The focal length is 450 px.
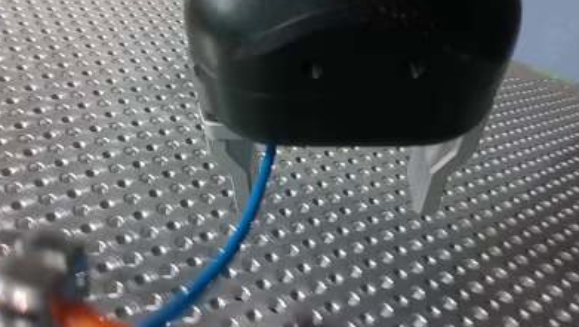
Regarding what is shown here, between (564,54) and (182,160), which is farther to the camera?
(564,54)

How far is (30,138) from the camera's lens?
294mm

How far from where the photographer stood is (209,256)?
0.836ft

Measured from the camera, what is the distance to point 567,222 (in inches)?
14.56

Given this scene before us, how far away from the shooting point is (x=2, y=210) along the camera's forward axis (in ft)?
0.805

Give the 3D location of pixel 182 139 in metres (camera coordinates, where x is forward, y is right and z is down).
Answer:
(0.328, -0.077, -0.017)

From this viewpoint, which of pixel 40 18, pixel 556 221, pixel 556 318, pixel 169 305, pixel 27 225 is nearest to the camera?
pixel 169 305

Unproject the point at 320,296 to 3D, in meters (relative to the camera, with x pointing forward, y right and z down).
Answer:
(0.252, 0.017, 0.075)

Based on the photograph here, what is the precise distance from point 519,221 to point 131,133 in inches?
11.89

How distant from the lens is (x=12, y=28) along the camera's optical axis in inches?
15.13

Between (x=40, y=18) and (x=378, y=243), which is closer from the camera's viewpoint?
(x=378, y=243)

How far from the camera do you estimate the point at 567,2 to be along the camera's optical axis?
0.922 metres

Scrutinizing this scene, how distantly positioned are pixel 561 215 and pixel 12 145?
0.416m

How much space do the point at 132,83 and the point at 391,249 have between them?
0.785ft

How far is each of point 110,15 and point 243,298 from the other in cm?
33.3

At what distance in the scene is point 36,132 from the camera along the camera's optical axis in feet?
0.976

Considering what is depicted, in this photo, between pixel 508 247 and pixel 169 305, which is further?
pixel 508 247

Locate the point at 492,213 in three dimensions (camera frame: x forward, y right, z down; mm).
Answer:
(354, 160, 40)

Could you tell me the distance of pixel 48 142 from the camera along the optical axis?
0.961 ft

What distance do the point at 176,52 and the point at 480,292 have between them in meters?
0.323

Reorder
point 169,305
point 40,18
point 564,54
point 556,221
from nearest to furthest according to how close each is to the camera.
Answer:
point 169,305
point 556,221
point 40,18
point 564,54

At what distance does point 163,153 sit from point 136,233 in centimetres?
7.4

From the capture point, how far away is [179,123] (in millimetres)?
343
